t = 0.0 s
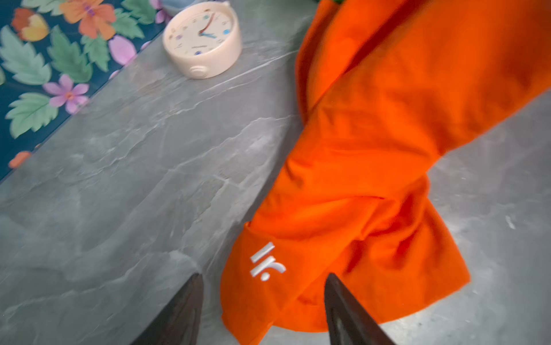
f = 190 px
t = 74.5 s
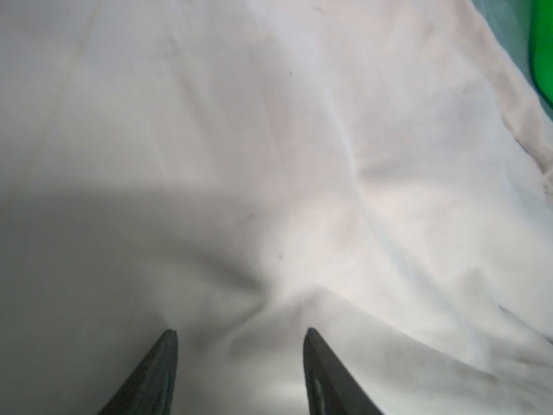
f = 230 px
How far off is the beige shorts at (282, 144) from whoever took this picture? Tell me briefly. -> 121 mm or so.
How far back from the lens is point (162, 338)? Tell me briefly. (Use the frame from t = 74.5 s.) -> About 80 mm from the camera.
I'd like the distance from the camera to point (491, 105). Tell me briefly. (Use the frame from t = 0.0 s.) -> Depth: 135 mm.
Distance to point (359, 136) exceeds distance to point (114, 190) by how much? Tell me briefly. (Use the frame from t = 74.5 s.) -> I'd say 63 mm.
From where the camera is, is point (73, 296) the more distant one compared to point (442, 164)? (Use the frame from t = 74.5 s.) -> no
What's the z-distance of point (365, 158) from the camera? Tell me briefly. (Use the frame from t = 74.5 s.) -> Estimated at 147 mm.
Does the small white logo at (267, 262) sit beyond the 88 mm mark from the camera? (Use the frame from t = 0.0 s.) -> yes
